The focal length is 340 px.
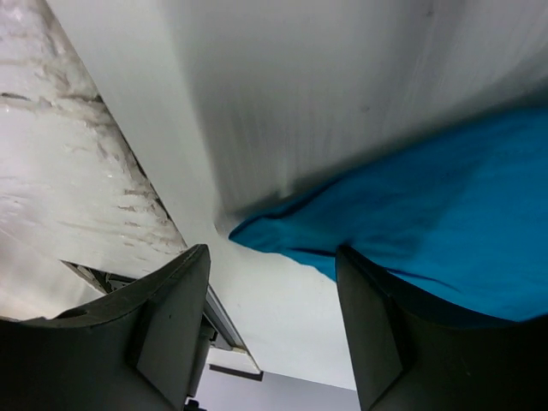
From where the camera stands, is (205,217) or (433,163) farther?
(205,217)

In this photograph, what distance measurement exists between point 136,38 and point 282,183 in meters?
0.06

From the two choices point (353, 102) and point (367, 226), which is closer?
point (353, 102)

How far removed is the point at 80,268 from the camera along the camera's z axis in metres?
0.26

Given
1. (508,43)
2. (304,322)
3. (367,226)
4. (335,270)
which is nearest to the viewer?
(508,43)

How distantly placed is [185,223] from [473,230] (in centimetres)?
12.0

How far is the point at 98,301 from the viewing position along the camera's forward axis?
0.09 metres

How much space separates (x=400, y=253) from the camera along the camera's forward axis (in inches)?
5.41

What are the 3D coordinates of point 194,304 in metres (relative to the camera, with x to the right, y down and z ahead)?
(-0.027, 0.036, 0.121)

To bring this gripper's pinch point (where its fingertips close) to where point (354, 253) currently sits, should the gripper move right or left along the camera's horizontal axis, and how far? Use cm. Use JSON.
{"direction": "right", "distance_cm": 3.2}

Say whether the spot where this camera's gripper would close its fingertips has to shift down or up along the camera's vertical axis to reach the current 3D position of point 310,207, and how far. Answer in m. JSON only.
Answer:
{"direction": "up", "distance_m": 0.019}

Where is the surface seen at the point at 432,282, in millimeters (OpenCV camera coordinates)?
(74, 36, 153)

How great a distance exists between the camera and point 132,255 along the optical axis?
206 millimetres

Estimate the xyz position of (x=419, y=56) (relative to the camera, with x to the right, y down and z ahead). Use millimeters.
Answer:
(32, -32, 73)

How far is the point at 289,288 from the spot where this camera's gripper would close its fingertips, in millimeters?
62

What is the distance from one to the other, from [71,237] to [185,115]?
14.8 cm

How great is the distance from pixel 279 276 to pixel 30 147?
0.432 feet

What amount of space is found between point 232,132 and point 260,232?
0.175 feet

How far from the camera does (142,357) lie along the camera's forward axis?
0.248 feet

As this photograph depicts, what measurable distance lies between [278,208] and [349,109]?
0.05 meters

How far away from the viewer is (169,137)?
0.11m

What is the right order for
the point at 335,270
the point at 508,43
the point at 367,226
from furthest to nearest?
the point at 335,270
the point at 367,226
the point at 508,43

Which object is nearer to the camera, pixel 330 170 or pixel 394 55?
pixel 394 55

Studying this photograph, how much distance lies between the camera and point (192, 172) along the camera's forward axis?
0.13m

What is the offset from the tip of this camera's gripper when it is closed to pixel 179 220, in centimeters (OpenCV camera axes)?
(-4.4, -1.3, 1.2)

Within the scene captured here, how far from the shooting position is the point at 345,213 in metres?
0.12

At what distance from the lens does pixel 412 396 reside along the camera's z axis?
67 millimetres
